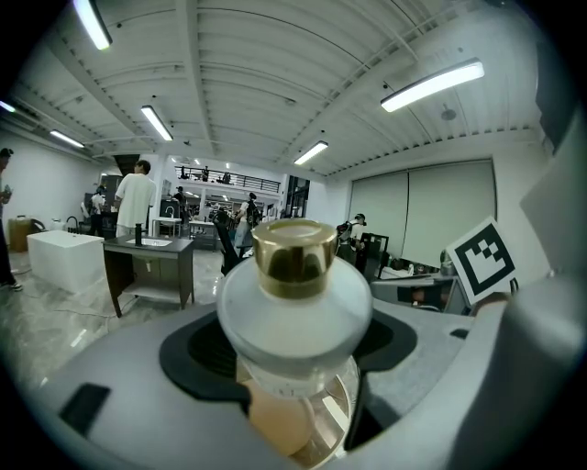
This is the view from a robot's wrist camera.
Does the spot at (191, 118) lie beyond 4 m of the camera?
No.
What is the Euclidean distance between the spot at (359, 204) and the spot at (281, 122) (m)? Reply in plain English.
The distance separating the spot at (359, 204) and the spot at (281, 122) is roughly 2.94 m.
What's the z-distance of the spot at (163, 241) from the camera (m)? Reply in plain English.
The distance from the camera to the spot at (163, 241) is 1.03 m.
Please compute the straight-line distance between the spot at (202, 242) and the spot at (204, 142). (in m) Reply in plain English.
Going straight from the spot at (202, 242) to the spot at (204, 142) covers 2.76 m.
The spot at (281, 122) — depth (m)? Reply in plain English.
In camera coordinates, the spot at (281, 122) has a depth of 2.21 m.
Guess how far the spot at (344, 202) is from the lens. (in m) Reply in plain English.
The distance from the camera to the spot at (344, 202) is 4.07 m.
Along the viewing direction, how far away is the spot at (359, 204) (m)? Reply in plain English.
The spot at (359, 204) appears at a camera distance of 3.76 m.
